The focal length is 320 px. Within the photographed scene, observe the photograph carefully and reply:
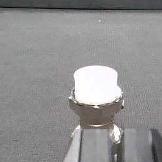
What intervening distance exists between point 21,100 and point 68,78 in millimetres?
89

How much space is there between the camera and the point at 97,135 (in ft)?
0.335

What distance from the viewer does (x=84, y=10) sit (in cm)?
87.8

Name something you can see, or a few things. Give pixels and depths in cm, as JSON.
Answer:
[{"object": "valve", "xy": [97, 99], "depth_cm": 26.9}]

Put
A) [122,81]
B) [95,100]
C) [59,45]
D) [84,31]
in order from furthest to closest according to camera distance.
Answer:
[84,31], [59,45], [122,81], [95,100]

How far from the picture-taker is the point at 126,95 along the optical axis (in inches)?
17.84

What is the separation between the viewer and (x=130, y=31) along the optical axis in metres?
0.708

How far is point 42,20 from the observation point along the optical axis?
795mm

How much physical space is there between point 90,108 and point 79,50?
1.159ft

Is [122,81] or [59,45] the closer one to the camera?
[122,81]

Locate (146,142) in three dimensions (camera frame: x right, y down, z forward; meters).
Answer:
(0.020, 0.019, 0.098)

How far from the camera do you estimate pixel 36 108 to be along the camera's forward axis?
1.406 ft

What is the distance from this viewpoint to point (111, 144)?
3.89 inches

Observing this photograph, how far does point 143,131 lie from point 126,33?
609mm

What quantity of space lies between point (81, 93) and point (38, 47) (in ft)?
1.232

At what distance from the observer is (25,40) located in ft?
2.199

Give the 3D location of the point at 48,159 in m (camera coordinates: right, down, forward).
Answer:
(-0.033, 0.080, 0.337)

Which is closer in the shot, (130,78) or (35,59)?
(130,78)
